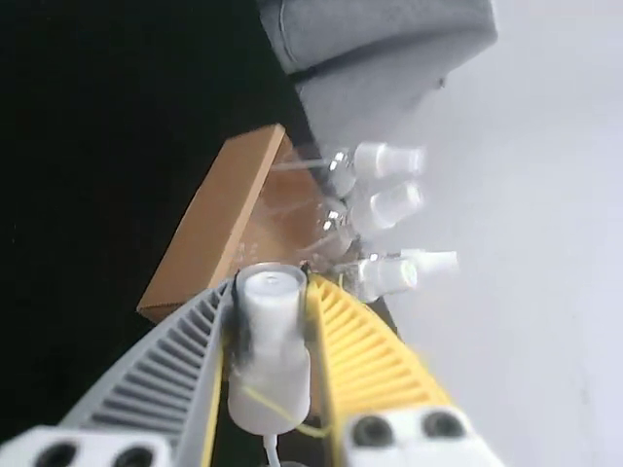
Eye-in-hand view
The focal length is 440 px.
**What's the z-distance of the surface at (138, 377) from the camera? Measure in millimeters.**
About 88 mm

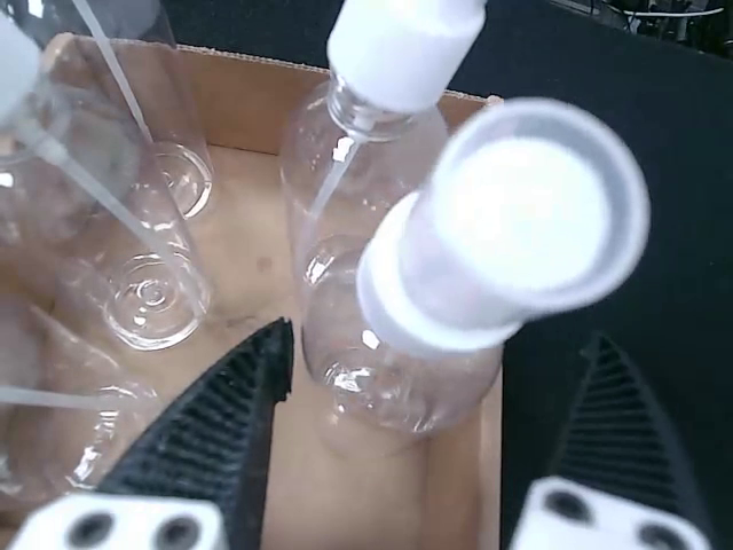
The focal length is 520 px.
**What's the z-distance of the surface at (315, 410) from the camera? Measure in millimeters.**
About 183 mm

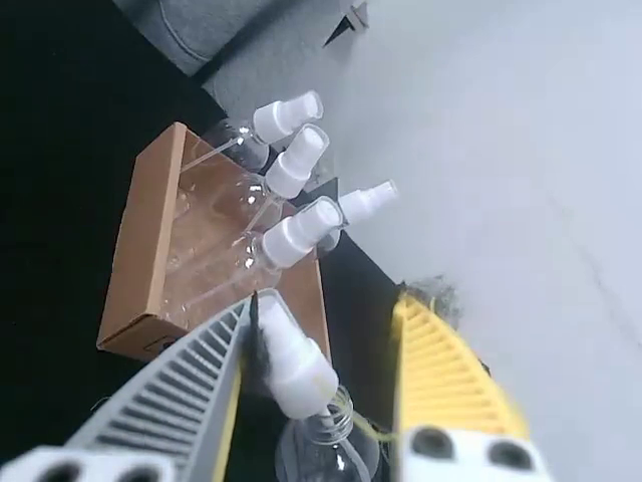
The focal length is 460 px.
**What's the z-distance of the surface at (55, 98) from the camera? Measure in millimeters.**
About 330 mm

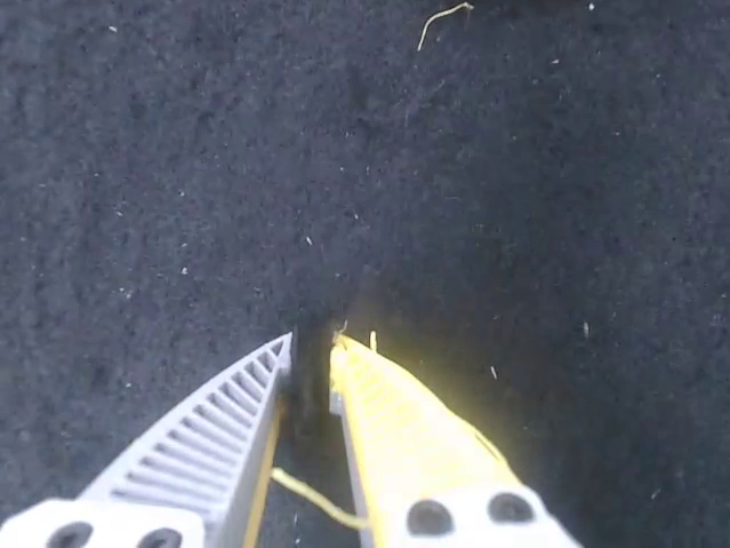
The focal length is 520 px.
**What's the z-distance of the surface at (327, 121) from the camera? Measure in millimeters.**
About 145 mm

